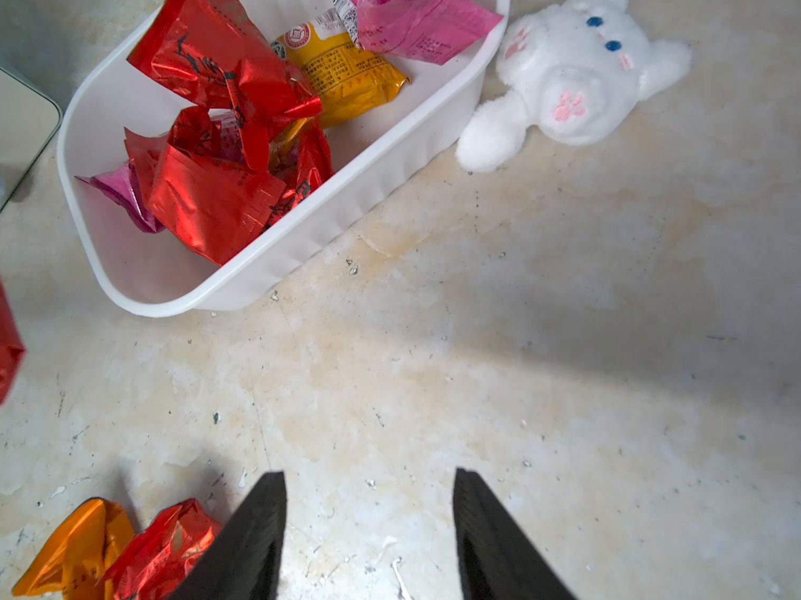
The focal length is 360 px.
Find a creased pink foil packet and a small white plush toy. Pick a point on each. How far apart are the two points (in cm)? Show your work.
Creased pink foil packet: pixel (418, 17), depth ≈ 14.6 cm
Small white plush toy: pixel (581, 64), depth ≈ 17.0 cm
Gap in the image plane ≈ 8.2 cm
Depth gap = 17.0 - 14.6 = 2.4 cm
Distance = √(gap in the image plane² + depth gap²) = √(8.2² + 2.4²) = 8.5 cm
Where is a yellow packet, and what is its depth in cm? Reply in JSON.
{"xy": [354, 79], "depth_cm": 20.0}
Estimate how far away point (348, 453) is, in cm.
20.3
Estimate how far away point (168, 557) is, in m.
0.183
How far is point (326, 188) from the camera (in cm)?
16.2
